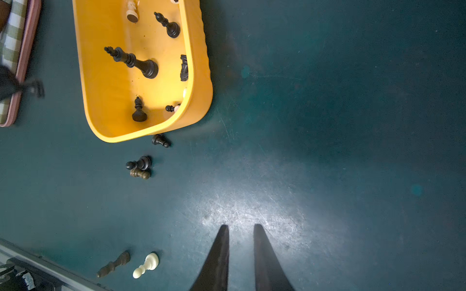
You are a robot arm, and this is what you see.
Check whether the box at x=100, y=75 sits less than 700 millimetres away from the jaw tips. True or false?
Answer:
true
